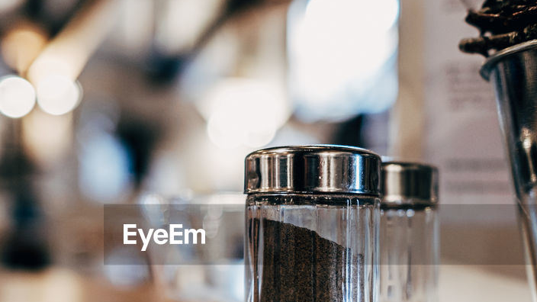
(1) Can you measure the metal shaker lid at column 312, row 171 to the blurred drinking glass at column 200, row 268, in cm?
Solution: 16.7
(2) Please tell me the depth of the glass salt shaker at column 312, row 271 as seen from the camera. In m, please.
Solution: 0.240
